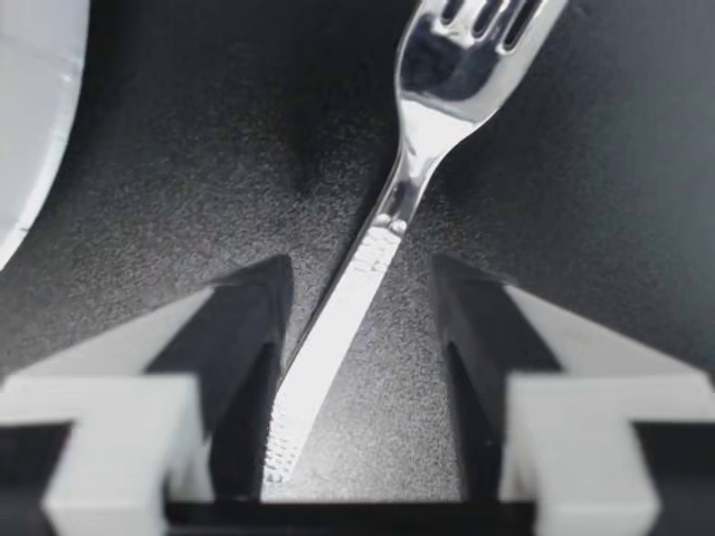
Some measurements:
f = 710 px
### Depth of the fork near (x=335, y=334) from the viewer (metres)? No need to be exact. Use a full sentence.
The distance from the camera to the fork near (x=335, y=334) is 0.19 metres.

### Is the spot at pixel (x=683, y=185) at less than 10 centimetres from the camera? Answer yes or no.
no

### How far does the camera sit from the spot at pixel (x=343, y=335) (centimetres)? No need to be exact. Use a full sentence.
In this image, the depth of the spot at pixel (x=343, y=335) is roughly 19 centimetres.

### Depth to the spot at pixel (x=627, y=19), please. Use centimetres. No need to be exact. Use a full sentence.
The estimated depth of the spot at pixel (x=627, y=19) from the camera is 15 centimetres.

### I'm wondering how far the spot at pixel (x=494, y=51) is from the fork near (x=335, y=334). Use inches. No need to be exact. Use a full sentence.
The segment joining the fork near (x=335, y=334) and the spot at pixel (x=494, y=51) has a length of 3 inches.

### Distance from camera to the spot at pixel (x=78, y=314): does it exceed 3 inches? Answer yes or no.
yes

